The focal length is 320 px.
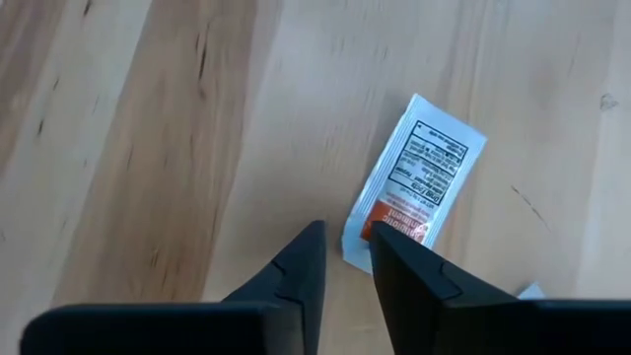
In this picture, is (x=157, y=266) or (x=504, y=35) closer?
(x=157, y=266)

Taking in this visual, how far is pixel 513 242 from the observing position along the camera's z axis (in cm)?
12.1

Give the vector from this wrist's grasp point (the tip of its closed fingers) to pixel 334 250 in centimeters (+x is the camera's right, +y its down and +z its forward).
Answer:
(-0.5, 0.7, 0.4)

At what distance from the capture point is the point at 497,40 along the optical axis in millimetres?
128

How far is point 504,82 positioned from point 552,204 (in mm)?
52

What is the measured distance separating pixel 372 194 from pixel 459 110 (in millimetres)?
49

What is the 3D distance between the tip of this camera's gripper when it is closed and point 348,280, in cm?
1.8

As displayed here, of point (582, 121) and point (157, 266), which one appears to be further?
point (582, 121)

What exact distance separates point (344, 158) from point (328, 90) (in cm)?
2.6

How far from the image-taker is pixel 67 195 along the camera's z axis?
0.340 ft

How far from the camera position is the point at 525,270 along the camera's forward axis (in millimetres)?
121

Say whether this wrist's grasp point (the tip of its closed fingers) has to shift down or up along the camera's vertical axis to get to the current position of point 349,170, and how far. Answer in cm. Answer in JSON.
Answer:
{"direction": "up", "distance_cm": 2.1}

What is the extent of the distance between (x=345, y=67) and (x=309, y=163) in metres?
0.039

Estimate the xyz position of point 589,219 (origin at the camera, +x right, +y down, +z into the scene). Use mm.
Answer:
(107, 17, 126)

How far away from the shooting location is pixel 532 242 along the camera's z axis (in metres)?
0.122

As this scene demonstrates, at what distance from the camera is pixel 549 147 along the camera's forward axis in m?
0.126

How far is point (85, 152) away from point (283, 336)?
0.100 m

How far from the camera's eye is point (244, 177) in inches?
4.39

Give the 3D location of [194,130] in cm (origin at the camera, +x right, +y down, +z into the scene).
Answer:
(-4.4, -1.6, 11.1)

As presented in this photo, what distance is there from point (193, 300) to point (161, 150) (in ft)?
0.171

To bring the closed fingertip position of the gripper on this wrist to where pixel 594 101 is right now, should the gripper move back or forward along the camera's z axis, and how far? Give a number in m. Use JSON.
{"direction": "forward", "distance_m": 0.021}

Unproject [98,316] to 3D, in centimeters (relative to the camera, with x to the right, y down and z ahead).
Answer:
(-2.5, 1.5, 3.5)

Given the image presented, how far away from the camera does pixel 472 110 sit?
124 mm

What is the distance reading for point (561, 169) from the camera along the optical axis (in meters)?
0.126
